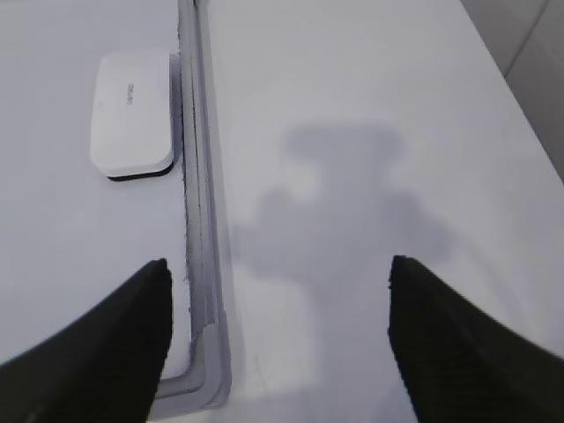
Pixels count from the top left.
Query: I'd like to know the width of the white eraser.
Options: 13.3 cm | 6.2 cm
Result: 6.2 cm
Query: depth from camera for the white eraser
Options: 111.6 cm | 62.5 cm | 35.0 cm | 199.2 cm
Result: 35.0 cm
